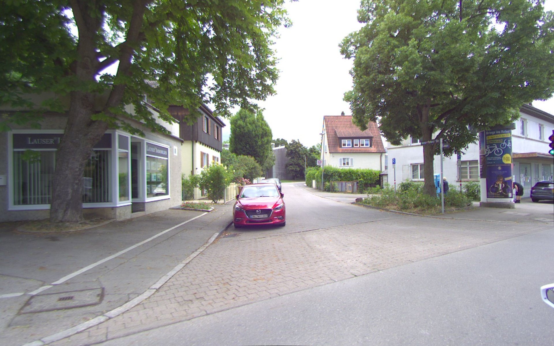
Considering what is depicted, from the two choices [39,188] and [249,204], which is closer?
[249,204]

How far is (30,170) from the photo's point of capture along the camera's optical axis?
11.5 meters

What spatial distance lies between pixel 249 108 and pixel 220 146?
23.5 m

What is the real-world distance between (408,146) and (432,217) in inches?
663

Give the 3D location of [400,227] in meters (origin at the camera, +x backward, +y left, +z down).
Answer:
(-8.90, -3.82, 1.56)

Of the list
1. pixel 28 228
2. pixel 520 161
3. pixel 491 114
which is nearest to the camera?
pixel 28 228

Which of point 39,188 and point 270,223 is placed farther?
point 39,188

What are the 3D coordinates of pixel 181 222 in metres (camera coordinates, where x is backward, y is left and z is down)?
(-9.66, 3.34, 1.54)

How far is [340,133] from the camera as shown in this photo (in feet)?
143

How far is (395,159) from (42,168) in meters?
25.8

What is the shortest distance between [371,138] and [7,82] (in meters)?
42.6

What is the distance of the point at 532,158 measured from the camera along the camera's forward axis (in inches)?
899

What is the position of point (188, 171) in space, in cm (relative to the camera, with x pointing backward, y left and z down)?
(-2158, 689, -26)

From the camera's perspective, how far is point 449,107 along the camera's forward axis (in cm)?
1333

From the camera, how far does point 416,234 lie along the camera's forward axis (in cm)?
779

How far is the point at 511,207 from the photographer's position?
43.1 feet

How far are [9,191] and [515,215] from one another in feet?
57.9

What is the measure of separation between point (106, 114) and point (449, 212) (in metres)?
12.6

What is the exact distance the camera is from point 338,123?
151ft

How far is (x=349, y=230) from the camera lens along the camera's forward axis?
844 cm

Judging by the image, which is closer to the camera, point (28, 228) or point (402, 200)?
point (28, 228)

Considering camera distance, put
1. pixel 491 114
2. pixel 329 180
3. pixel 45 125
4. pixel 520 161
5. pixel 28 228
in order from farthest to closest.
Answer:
1. pixel 329 180
2. pixel 520 161
3. pixel 491 114
4. pixel 45 125
5. pixel 28 228

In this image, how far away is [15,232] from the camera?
278 inches
